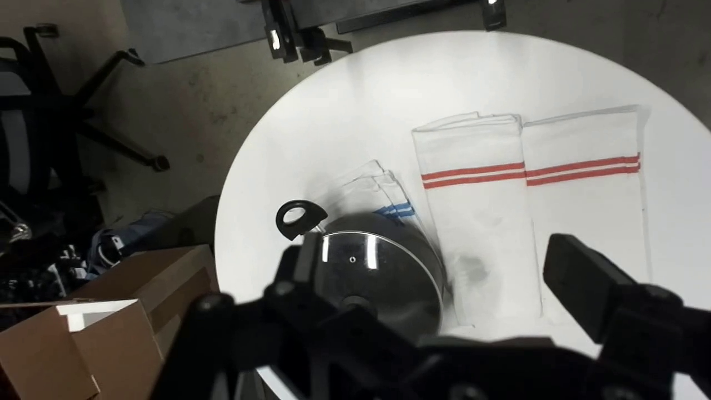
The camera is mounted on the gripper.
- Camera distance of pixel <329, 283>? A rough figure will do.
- About 24 inches
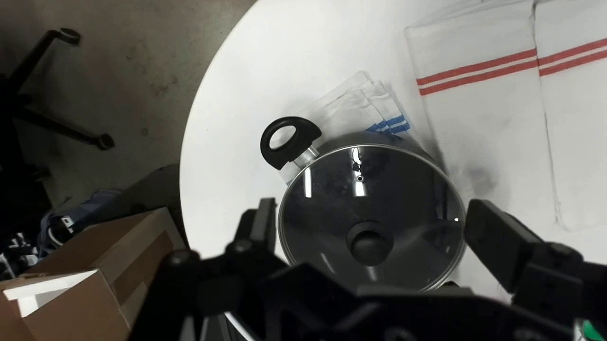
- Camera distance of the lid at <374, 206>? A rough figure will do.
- About 17 inches
